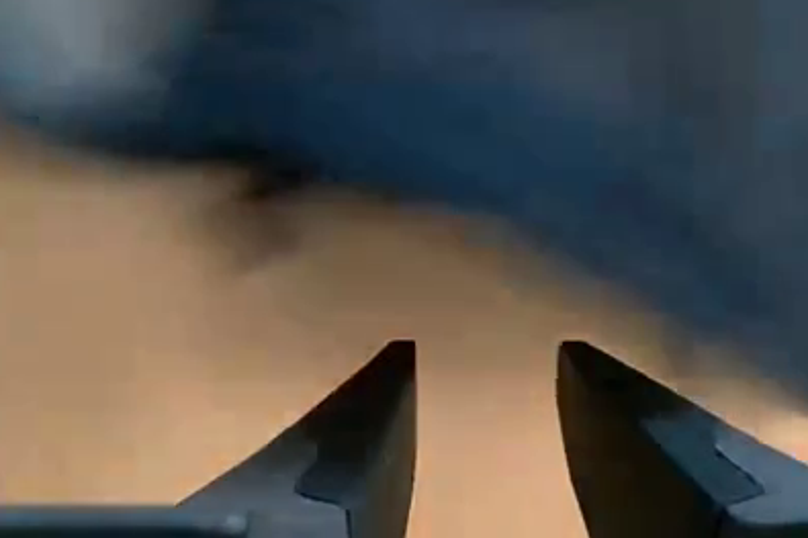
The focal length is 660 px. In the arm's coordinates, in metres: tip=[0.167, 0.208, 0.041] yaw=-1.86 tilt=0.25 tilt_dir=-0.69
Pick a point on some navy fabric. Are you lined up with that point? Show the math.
Navy fabric: at (637, 113)
Spot straight below the gripper: (454, 305)
Offset right in the image ≈ 0.047 m
Offset up in the image ≈ 0.046 m
Image right, in the arm's axes = (cos(yaw), sin(yaw)) = (cos(-1.86), sin(-1.86)) = (-0.285, -0.958)
Image up, in the arm's axes = (-sin(yaw), cos(yaw)) = (0.958, -0.285)
Move = offset right · image right + offset up · image up = 0.047 · (-0.285, -0.958) + 0.046 · (0.958, -0.285) = (0.031, -0.058) m
Goal = tip + move = (0.167, 0.208) + (0.031, -0.058) = (0.198, 0.150) m
Length of the move = √(0.031² + (-0.058)²) = 0.066 m
Lined up (within 0.02 m)? 0.066 ≥ 0.02, so no
